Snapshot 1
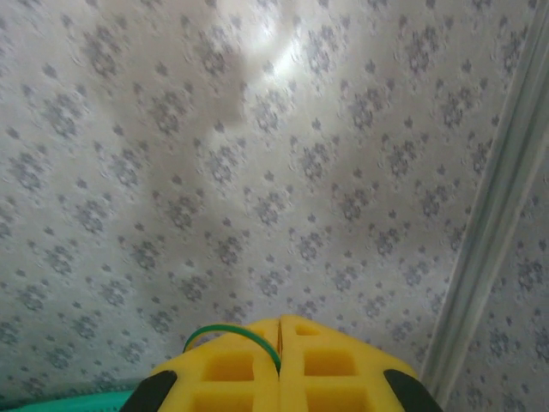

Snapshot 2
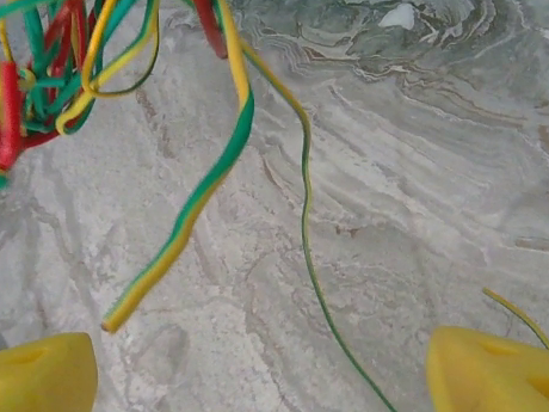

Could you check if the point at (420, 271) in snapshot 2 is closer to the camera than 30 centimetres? Yes
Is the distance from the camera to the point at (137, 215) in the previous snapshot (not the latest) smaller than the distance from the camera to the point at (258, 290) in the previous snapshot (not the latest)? Yes
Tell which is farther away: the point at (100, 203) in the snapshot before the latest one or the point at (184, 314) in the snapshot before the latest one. The point at (184, 314) in the snapshot before the latest one
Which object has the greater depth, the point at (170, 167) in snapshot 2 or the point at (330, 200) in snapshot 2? The point at (170, 167) in snapshot 2
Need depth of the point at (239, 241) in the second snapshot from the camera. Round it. Roughly 25 centimetres
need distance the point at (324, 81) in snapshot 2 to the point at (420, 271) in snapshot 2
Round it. Roughly 12 centimetres
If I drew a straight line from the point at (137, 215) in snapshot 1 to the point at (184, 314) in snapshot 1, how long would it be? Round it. Roughly 18 centimetres
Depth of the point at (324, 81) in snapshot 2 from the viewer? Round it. Roughly 26 centimetres
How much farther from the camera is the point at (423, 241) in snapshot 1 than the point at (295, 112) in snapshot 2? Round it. 24 centimetres
